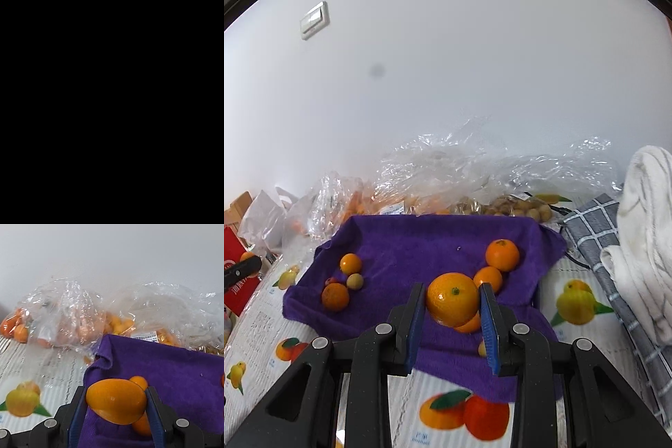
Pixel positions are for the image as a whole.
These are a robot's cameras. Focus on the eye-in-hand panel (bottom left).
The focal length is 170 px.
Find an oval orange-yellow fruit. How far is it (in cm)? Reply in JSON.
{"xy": [117, 400], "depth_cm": 10.0}
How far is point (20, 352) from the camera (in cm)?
29.0
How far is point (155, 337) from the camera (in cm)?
35.1
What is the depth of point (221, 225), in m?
0.28
